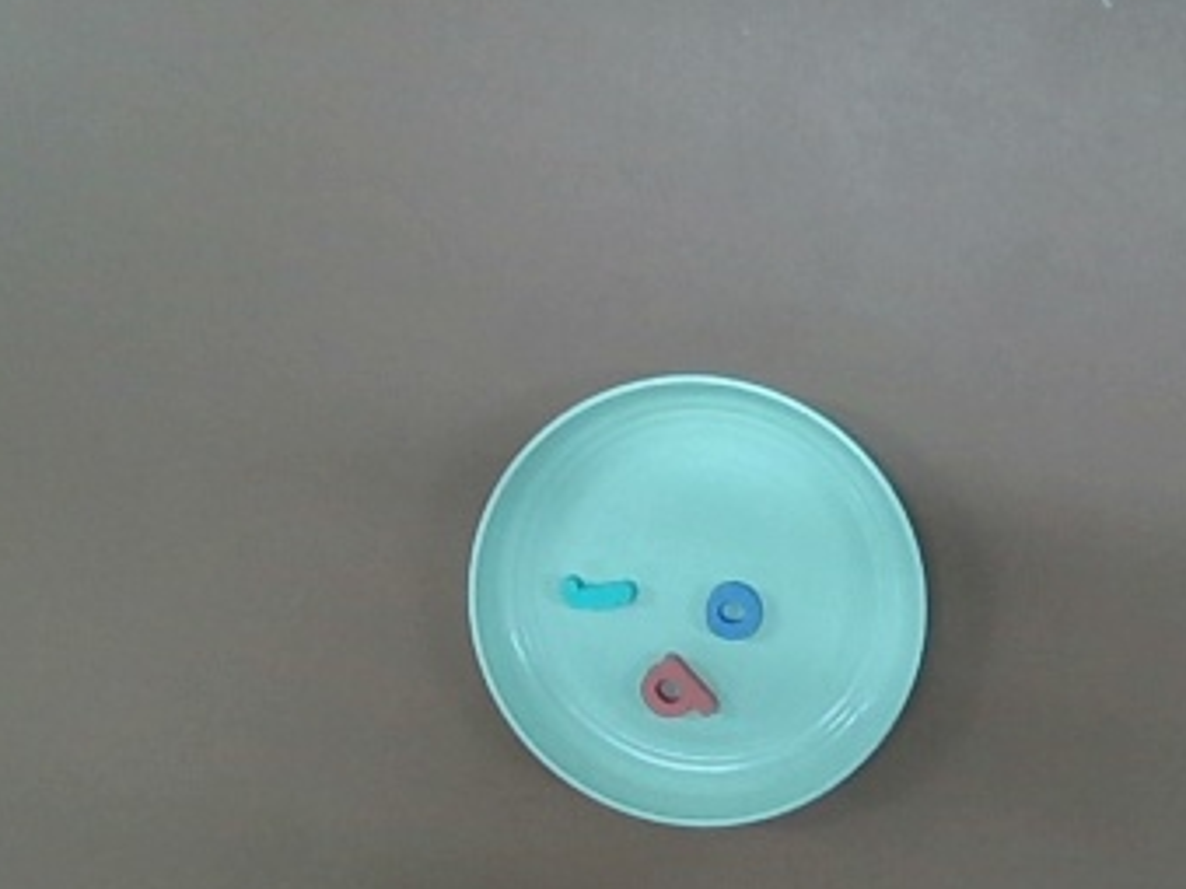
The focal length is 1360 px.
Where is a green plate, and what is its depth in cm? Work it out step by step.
Pixel: (676, 488)
Edge pixels: (536, 440), (860, 764)
Size in the image = sqrt((860 - 536)^2 + (764 - 440)^2) = 458 px
Actual size: about 19.7 cm
Distance = focal length * actual size / size in the image = 1360 * 19.7 / 458 = 58.5 cm
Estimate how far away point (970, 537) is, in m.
0.589
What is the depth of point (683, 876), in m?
0.620
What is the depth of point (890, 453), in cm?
58.7
